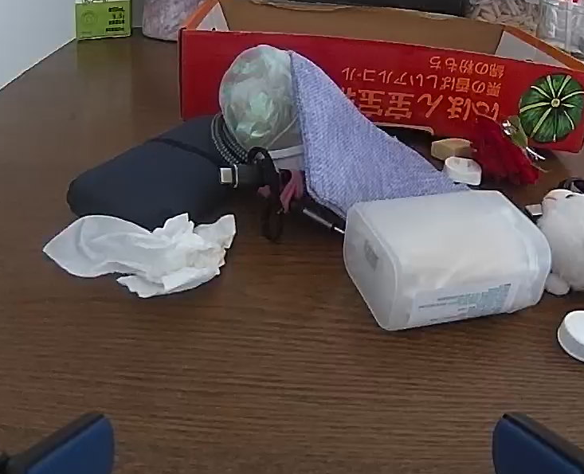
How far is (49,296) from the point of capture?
0.887 feet

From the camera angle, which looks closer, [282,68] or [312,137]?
[312,137]

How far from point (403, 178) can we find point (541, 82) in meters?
0.15

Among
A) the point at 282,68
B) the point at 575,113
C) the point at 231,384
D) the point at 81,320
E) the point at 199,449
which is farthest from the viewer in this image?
the point at 575,113

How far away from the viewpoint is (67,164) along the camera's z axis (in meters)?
0.40

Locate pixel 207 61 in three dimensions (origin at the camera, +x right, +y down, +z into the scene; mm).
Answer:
(-61, -126, 412)

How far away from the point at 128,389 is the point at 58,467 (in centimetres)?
12.7

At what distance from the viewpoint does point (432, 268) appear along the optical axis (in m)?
0.25

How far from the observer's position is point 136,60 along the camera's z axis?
24.43 inches

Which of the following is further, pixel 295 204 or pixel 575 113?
pixel 575 113

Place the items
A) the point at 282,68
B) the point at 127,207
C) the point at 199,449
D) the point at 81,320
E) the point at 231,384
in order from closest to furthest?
the point at 199,449 → the point at 231,384 → the point at 81,320 → the point at 127,207 → the point at 282,68

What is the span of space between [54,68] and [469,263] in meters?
0.52

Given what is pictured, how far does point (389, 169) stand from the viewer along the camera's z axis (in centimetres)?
38.2

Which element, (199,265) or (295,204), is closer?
(199,265)

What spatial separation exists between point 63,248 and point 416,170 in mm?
237

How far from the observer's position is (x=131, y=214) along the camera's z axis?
0.30 metres

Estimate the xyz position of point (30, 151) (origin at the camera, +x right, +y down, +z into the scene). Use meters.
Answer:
(-0.194, -0.065, 0.410)

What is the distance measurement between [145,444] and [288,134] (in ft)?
0.63

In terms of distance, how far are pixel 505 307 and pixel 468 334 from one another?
0.02 meters

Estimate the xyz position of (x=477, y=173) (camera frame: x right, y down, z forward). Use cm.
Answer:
(12.9, -4.5, 40.1)

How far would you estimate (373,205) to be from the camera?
28.0cm

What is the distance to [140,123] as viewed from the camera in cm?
46.3

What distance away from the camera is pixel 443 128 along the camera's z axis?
0.44 meters
